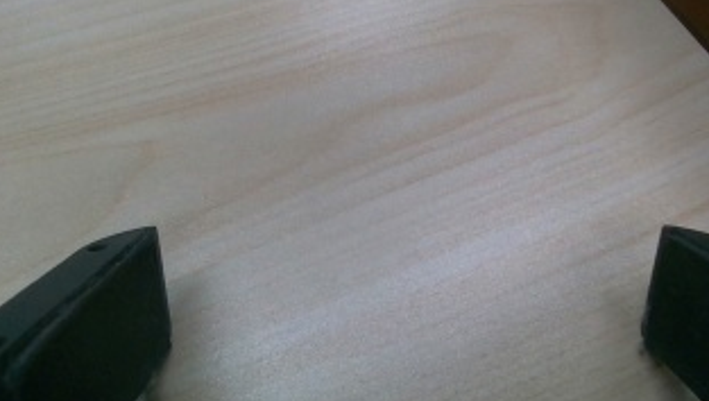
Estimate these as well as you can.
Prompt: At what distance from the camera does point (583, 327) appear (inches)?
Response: 4.2 in

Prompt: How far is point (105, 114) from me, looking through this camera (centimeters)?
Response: 12.8 cm

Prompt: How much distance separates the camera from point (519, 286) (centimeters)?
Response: 11.0 cm

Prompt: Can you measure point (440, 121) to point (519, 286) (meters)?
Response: 0.047 m

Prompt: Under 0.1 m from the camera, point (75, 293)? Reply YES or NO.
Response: YES

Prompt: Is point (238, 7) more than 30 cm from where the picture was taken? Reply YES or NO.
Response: NO

